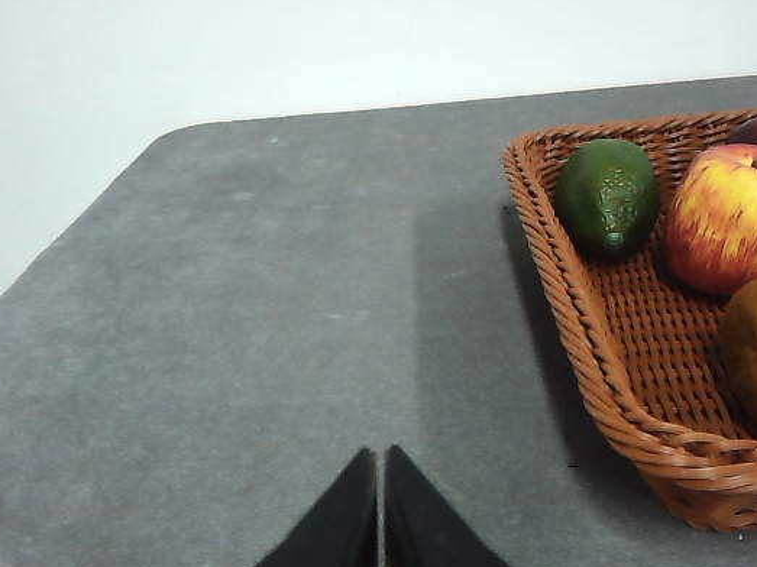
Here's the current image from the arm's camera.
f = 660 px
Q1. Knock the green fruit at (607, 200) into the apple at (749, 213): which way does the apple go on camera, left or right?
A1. right

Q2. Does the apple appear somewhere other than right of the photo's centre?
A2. no

